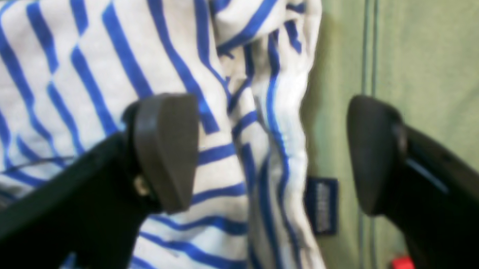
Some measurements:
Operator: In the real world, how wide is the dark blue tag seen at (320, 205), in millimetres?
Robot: 18
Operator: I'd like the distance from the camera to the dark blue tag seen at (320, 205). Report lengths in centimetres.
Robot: 15.4
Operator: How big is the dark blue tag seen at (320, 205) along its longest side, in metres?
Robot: 0.031
